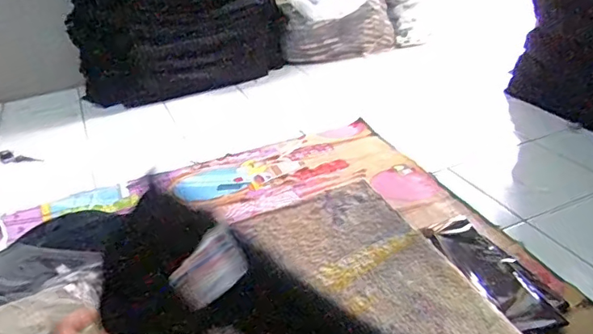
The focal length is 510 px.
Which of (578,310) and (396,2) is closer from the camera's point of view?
(578,310)

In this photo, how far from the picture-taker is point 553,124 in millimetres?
1632

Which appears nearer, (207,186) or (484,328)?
(484,328)

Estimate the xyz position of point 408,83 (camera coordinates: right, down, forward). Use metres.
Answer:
(0.494, -0.357, 2.257)

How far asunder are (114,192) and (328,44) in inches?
45.10

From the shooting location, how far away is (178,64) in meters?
2.32

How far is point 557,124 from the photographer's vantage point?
5.313 feet

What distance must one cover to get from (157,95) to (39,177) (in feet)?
2.62

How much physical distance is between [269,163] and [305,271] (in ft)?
3.24

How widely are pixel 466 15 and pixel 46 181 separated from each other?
5.585 ft

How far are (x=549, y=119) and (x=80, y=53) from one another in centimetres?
183.5

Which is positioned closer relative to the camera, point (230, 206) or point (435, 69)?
point (230, 206)

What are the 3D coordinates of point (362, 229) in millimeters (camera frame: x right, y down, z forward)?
(84, 79, 636)

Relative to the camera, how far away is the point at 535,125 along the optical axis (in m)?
1.72

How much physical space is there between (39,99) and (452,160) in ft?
5.81

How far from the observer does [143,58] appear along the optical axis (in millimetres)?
2291

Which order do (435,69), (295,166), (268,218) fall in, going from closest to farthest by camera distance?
(268,218) → (295,166) → (435,69)

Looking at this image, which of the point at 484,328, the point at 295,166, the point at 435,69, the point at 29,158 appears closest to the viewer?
the point at 484,328

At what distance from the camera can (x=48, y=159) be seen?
1.76 meters

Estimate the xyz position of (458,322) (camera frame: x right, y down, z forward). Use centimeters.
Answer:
(17.1, 16.3, 51.7)

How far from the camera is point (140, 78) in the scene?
2.33m

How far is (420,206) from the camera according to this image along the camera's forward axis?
1.30 m

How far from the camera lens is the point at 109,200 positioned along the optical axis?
1.46 m
